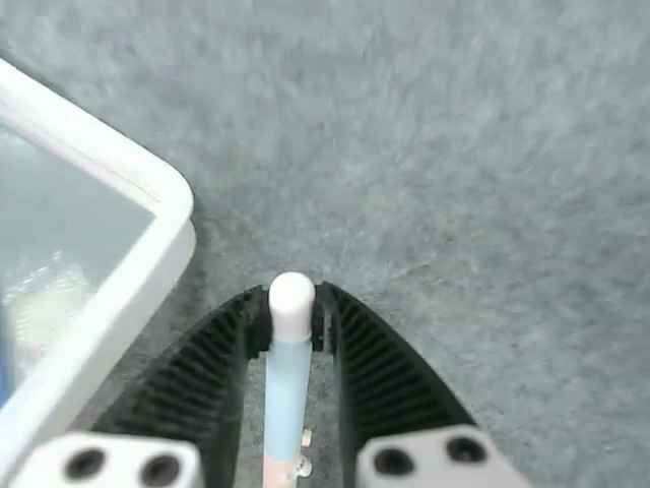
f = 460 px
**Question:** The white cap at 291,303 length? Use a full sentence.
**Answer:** The overall length of the white cap at 291,303 works out to 0.019 m.

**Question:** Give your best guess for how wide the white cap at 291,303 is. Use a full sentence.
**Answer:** The width across the white cap at 291,303 works out to 0.012 m.

